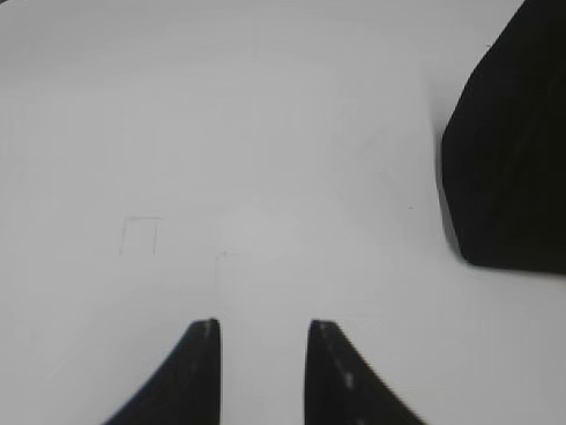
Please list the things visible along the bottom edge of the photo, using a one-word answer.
Fingers
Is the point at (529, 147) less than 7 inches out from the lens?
no
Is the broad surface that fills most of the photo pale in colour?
Yes, it is pale.
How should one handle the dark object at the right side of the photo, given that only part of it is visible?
Bring the whole object into view before attempting to grasp it gently.
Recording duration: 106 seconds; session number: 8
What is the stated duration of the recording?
The stated recording duration is 106 seconds.
